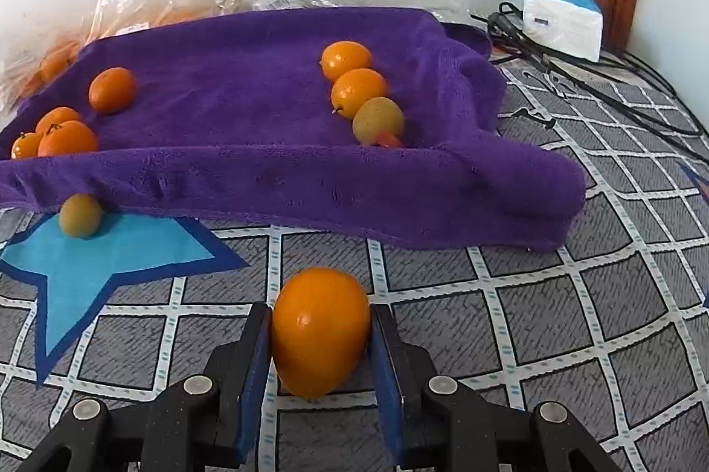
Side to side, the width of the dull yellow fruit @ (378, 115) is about 2.7 centimeters.
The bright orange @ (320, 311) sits 10.4 centimeters from the camera.
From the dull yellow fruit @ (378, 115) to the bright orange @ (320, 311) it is 11.3 centimeters.
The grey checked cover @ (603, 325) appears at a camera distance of 11.4 centimeters.
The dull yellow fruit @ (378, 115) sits 18.0 centimeters from the camera.
